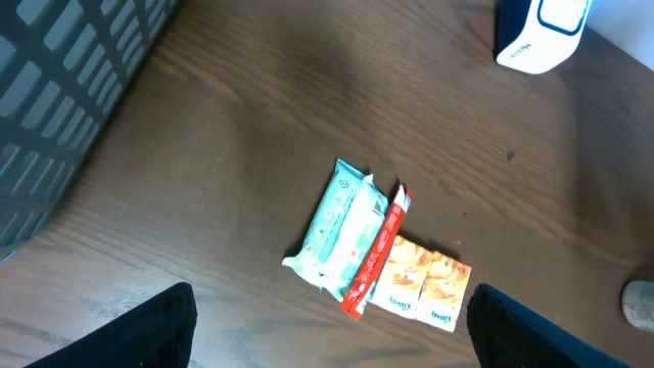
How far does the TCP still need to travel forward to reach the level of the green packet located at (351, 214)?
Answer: About 8.7 inches.
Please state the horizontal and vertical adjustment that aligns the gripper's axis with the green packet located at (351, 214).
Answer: 0.9 inches to the right / 4.1 inches down.
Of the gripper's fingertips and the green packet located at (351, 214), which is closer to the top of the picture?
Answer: The green packet located at (351, 214).
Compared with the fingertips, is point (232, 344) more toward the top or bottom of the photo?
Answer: Bottom.
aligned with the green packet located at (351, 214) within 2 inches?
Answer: No.
